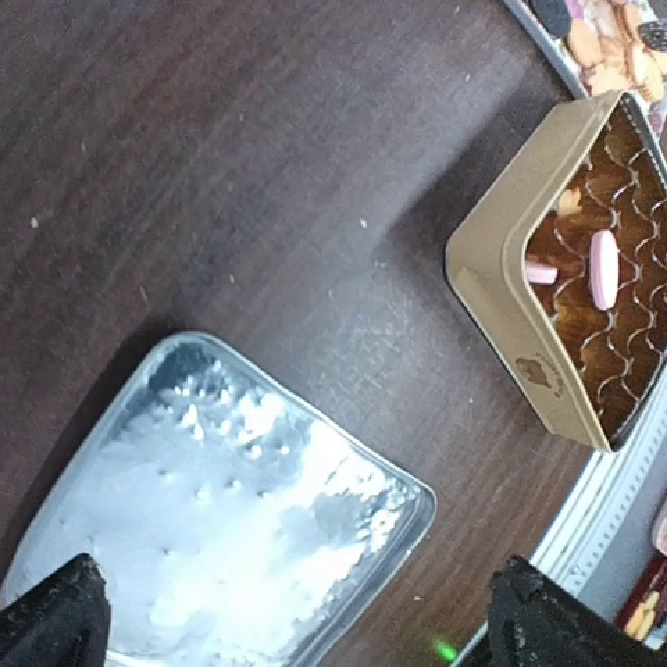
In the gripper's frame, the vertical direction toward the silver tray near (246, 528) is down.
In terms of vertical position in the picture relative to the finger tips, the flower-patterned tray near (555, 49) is further up.
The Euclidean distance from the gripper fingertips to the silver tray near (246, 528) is 14.0 cm.
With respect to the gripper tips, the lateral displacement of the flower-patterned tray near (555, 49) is 17.3 cm to the right.
